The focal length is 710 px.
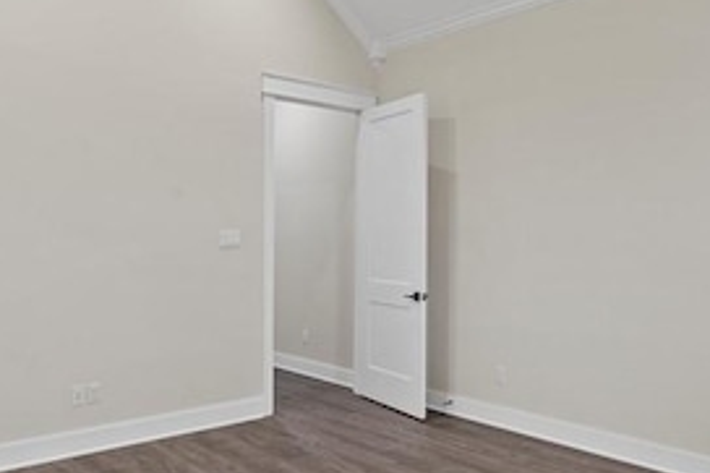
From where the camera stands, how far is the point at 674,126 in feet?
12.6

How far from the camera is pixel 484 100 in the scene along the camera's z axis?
4.92 metres

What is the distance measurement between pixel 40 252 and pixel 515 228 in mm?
2909

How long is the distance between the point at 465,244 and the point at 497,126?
86 cm

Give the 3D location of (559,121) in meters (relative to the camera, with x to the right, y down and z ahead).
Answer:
(1.30, -0.72, 4.43)

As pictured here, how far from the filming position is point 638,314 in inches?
158

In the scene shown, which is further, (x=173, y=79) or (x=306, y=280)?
(x=306, y=280)

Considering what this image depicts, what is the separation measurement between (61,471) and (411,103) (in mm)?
3172

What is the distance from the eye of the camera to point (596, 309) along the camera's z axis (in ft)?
13.8

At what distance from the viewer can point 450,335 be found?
5156 millimetres

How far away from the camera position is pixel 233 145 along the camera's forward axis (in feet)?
16.0

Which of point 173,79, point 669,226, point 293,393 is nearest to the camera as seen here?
point 669,226

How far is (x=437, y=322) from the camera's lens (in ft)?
17.3

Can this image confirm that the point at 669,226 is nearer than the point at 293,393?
Yes

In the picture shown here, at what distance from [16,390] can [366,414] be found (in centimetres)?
228

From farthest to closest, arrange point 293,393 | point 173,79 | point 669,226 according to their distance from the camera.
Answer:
point 293,393 → point 173,79 → point 669,226

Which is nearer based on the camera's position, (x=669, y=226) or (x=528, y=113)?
(x=669, y=226)

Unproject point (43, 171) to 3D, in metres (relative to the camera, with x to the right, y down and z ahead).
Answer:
(-1.75, -0.37, 4.11)

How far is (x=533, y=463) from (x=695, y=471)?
85 cm

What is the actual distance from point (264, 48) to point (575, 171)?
230 centimetres

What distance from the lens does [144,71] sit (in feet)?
14.8

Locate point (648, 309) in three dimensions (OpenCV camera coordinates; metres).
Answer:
(1.67, 0.41, 3.96)

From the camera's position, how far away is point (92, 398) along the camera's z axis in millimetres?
4264
